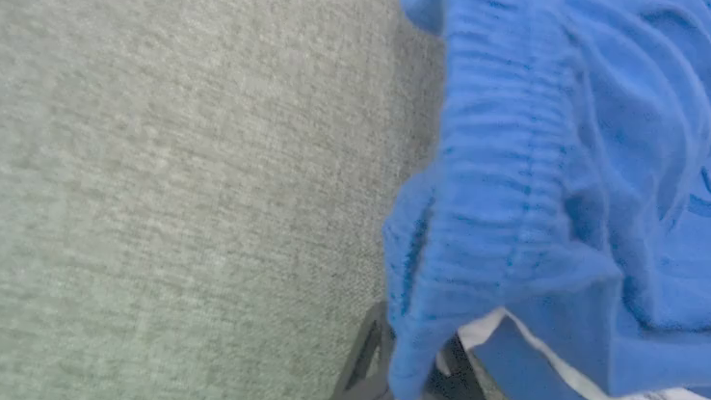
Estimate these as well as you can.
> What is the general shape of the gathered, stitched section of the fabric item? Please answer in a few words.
A long, narrow, ruffled band
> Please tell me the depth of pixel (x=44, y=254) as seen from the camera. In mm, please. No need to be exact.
Around 91 mm
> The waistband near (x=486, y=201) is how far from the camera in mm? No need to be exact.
Around 60 mm
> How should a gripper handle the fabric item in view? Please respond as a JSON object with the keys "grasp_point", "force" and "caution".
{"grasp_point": "the gathered, stitched band along the edge", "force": "gentle but firm enough to prevent the cloth from slipping", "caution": "lift slowly, as the soft cloth may fold or shift"}
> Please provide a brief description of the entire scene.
A crumpled blue cloth item with a gathered, elastic-looking edge occupies the right side of the view, beside a plain greyish woven surface on the left. Dark parts, apparently belonging to a gripper, are partly visible at the bottom, near some white material.
